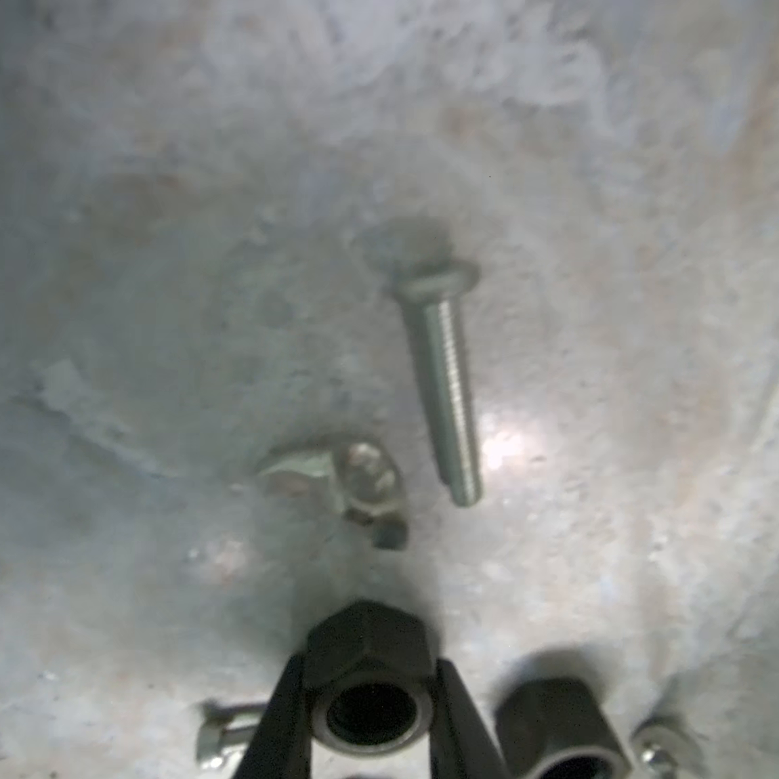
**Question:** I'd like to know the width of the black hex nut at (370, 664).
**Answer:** 0.02 meters

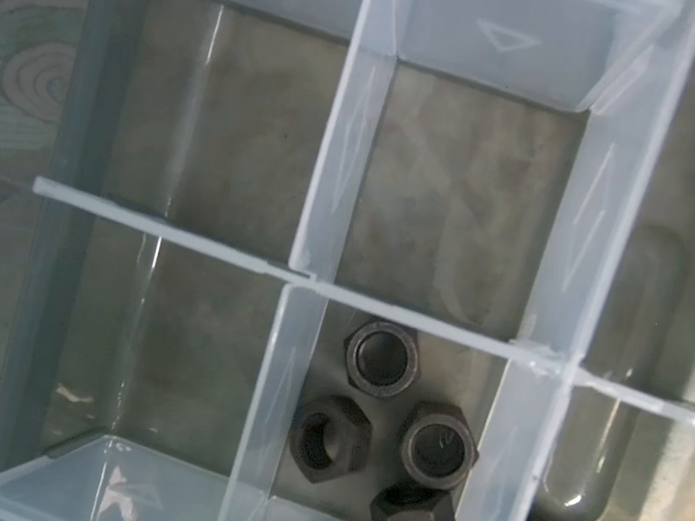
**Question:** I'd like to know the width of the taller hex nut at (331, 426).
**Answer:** 0.03 meters

